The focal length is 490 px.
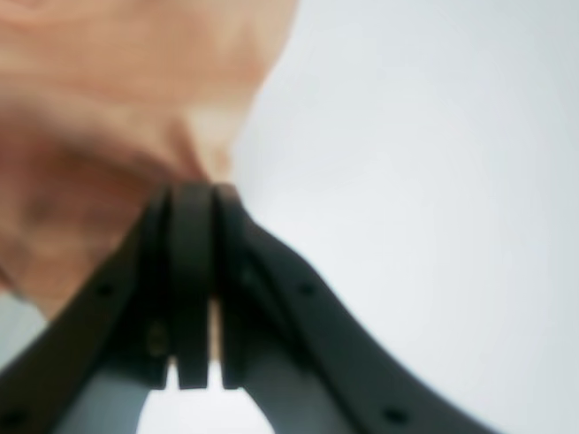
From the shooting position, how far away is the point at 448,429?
5.9 centimetres

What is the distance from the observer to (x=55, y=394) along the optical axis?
5.7 cm

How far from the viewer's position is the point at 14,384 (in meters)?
0.06

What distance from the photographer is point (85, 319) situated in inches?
2.85

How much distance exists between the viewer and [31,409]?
2.11 inches

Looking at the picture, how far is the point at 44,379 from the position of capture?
0.194ft

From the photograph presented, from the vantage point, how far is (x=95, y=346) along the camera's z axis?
67 mm

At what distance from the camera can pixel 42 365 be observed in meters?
0.06
